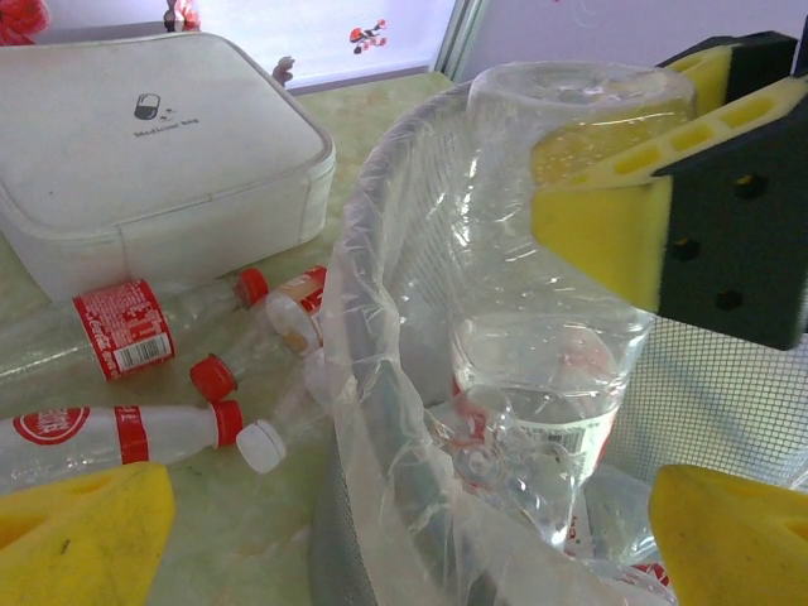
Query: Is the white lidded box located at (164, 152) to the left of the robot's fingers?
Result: yes
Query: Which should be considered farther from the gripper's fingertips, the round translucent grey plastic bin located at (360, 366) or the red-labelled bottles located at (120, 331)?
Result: the red-labelled bottles
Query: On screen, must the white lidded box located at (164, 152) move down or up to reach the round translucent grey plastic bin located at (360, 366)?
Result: down
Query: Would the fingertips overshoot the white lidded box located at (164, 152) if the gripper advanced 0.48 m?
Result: yes
